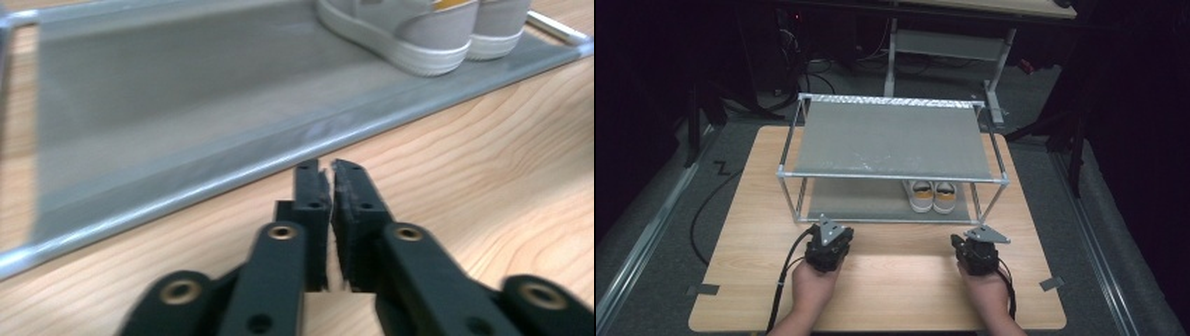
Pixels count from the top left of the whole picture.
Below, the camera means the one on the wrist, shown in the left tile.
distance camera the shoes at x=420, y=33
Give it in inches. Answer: 9.0 in
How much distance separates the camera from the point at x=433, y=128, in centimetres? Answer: 21.6 cm
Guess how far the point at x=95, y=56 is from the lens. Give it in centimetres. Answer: 24.7 cm
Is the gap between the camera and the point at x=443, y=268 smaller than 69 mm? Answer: yep
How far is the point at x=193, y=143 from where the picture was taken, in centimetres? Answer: 19.5 cm
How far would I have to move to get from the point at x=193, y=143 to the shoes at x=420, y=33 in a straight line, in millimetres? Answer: 185 mm
